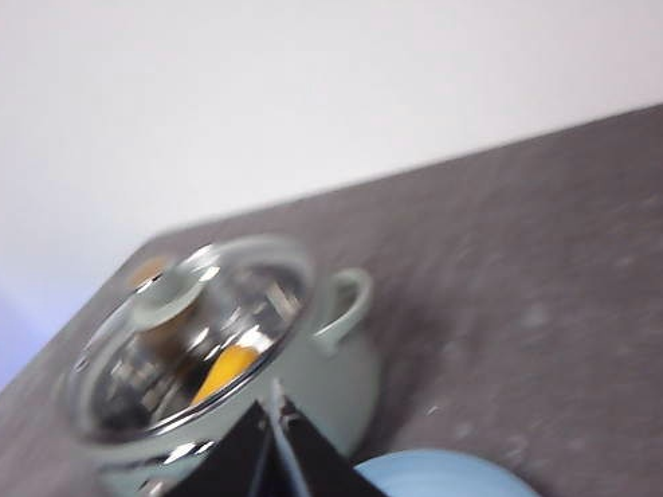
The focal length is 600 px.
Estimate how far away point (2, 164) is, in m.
1.178
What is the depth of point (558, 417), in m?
0.417
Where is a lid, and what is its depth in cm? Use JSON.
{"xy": [204, 324], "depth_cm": 59.4}
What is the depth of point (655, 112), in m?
0.645
